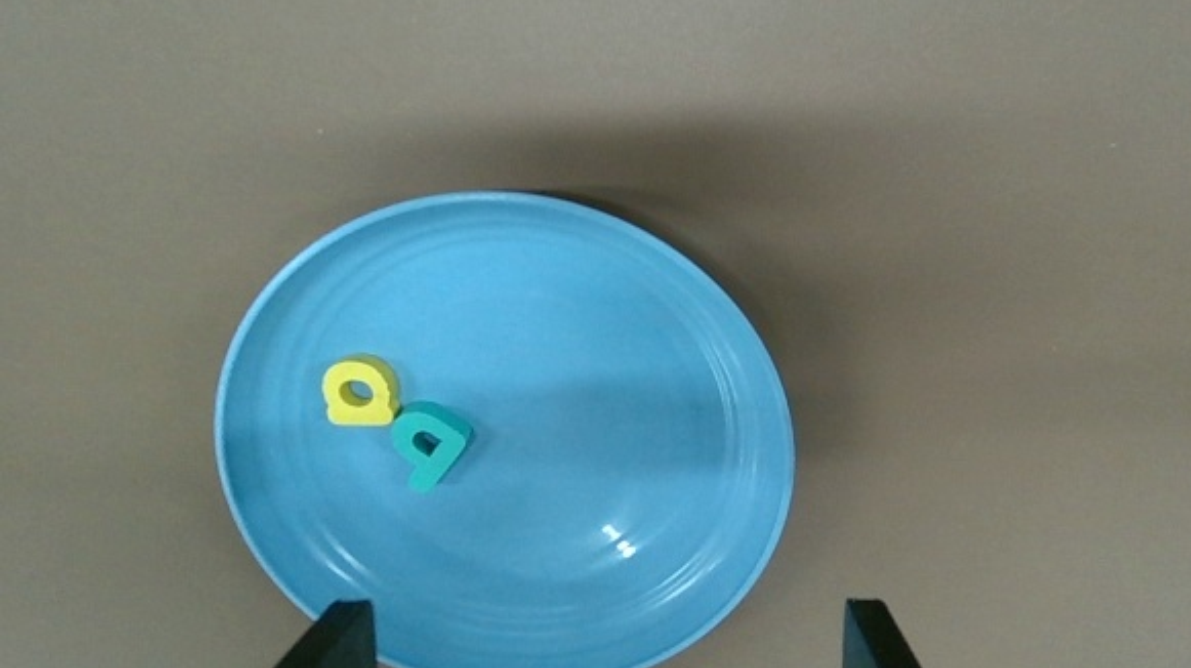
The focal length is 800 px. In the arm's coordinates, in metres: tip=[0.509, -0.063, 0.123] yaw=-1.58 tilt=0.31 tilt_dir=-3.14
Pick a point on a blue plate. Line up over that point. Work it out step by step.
Blue plate: pixel (607, 513)
Spot straight below the gripper: (630, 355)
Error right in the picture ≈ -0.011 m
Error up in the picture ≈ -0.065 m
Picture right, in the arm's axes = (cos(yaw), sin(yaw)) = (cos(-1.58), sin(-1.58)) = (-0.009, -1.000)
Picture up, in the arm's axes = (-sin(yaw), cos(yaw)) = (1.000, -0.009)
Move = error right × picture right + error up × picture up = -0.011 × (-0.009, -1.000) + (-0.065) × (1.000, -0.009) = (-0.065, 0.012) m
Goal = tip + move = (0.509, -0.063) + (-0.065, 0.012) = (0.444, -0.051) m
Length of the move = √((-0.065)² + 0.012²) = 0.066 m
Lined up before the move (within 0.02 m)? 0.066 ≥ 0.02, so no
